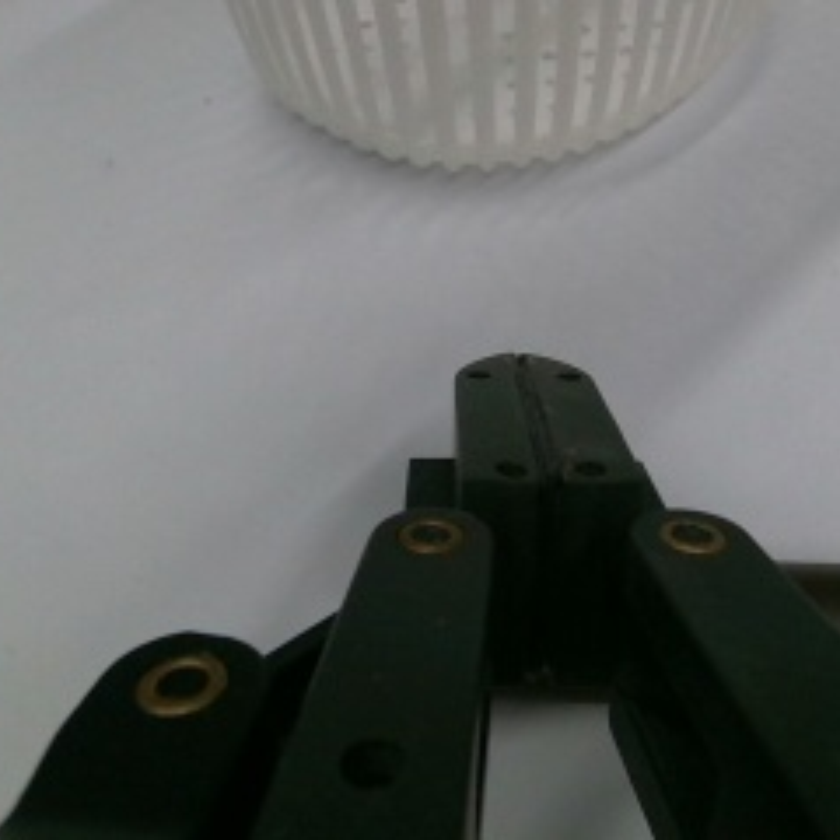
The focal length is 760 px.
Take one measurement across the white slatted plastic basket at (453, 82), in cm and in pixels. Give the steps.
Actual size ≈ 8.7 cm
Edge pixels: (267, 84), (698, 84)
Size in pixels = 698 − 267 = 431 px
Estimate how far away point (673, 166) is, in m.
0.152
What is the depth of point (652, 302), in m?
0.137
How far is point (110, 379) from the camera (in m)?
0.134
